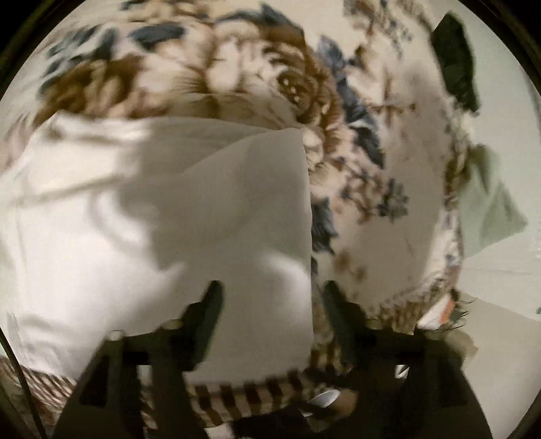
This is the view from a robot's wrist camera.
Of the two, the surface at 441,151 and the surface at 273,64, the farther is the surface at 441,151.
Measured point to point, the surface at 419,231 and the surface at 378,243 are 11.4 cm apart.
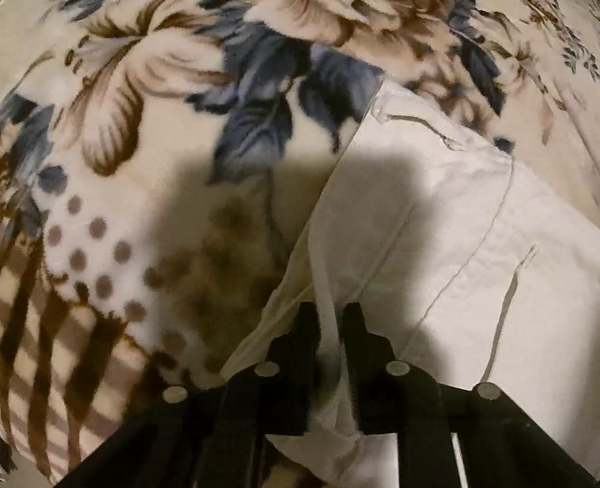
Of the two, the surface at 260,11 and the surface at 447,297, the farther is the surface at 260,11.
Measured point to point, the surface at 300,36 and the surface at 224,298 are 15.2 cm apart.
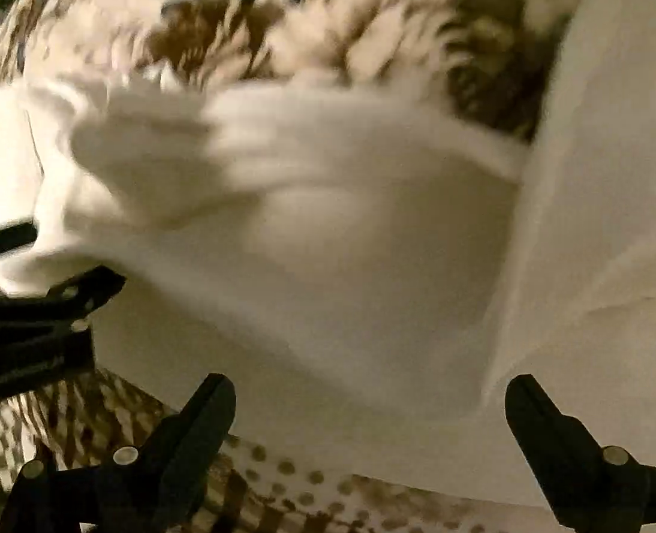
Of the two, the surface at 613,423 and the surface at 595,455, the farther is the surface at 613,423.
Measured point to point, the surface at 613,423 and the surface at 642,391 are 2.5 cm apart.
